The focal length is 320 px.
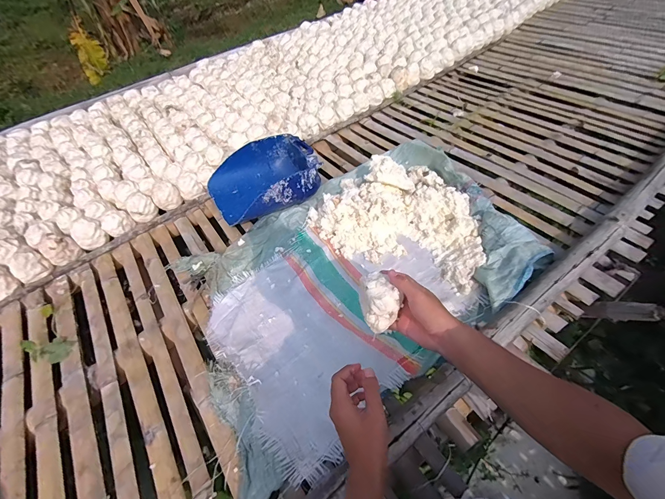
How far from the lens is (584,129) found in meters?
1.092

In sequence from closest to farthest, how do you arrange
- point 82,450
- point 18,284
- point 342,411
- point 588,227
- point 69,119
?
point 342,411 < point 82,450 < point 588,227 < point 18,284 < point 69,119

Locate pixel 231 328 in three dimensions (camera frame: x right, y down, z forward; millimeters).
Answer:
(-229, 179, 724)

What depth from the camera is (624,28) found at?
1546 mm

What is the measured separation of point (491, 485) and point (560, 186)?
3.333ft

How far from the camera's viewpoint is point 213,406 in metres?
0.646

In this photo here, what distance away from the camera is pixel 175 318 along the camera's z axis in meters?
0.822

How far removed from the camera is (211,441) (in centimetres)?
61.4

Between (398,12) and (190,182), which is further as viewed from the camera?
(398,12)

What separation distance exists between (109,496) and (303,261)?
60.2 centimetres

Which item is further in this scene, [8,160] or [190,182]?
[8,160]

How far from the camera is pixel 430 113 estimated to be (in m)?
1.285

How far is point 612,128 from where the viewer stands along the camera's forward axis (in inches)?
41.90

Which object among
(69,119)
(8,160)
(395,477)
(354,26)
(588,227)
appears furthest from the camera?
(354,26)

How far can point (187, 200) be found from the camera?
3.599 ft

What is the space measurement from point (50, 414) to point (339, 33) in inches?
76.44

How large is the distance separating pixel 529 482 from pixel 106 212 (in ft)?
5.349

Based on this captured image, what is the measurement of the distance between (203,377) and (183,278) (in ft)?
1.036

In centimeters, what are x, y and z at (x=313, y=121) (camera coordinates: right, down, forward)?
(-7.3, -50.1, 125.4)

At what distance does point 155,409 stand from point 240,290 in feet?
0.995

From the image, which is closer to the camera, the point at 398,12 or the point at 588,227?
the point at 588,227

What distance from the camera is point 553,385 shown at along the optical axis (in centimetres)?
39.6

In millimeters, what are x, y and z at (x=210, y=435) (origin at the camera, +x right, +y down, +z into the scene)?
(-238, 361, 623)
